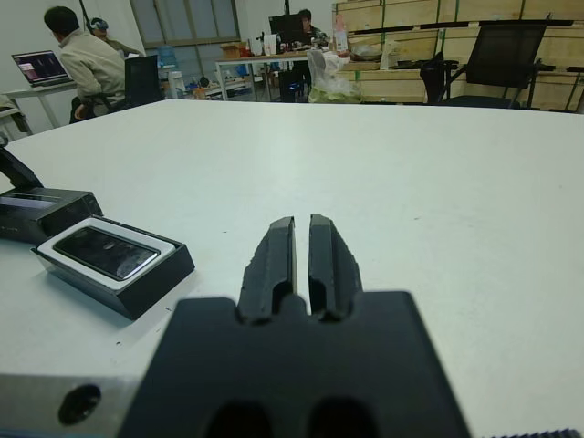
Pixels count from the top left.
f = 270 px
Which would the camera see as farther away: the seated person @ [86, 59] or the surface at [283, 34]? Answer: It would be the surface at [283, 34].
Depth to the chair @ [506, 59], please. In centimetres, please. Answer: That's 173.5 centimetres.
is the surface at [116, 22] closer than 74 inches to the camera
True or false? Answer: False
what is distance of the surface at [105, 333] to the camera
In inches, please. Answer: I'd estimate 6.0 inches.
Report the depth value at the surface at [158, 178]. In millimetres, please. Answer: I'd estimate 336 millimetres.
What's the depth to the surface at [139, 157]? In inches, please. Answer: It's 16.2 inches away.
